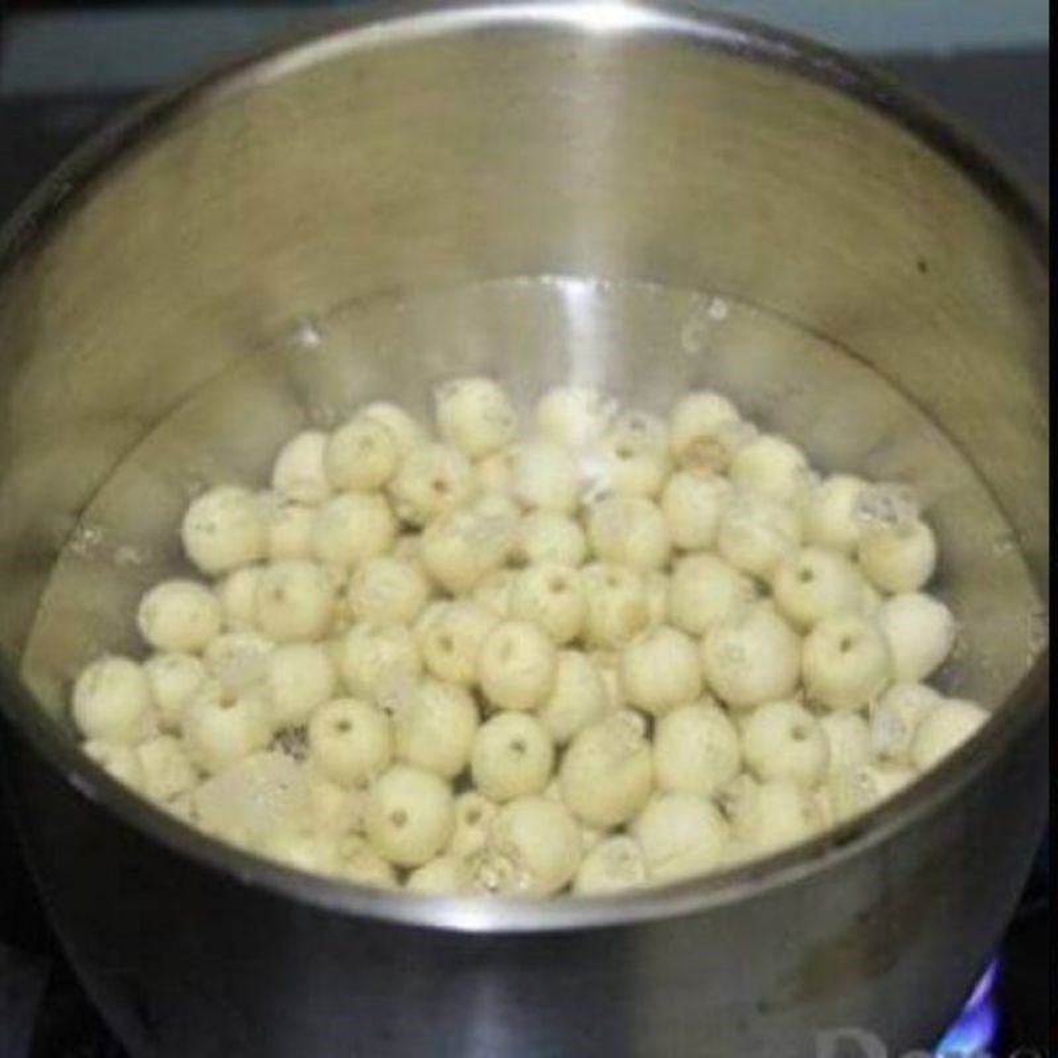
Q1. What is the depth value of the pile of lotus seed? A rough figure will do. Tell me briefly.
A1. It's roughly 56 centimetres from the lens.

Q2. Let me know the length of the pile of lotus seed. A rough figure will do. Tell me briefly.
A2. Maybe 13 centimetres.

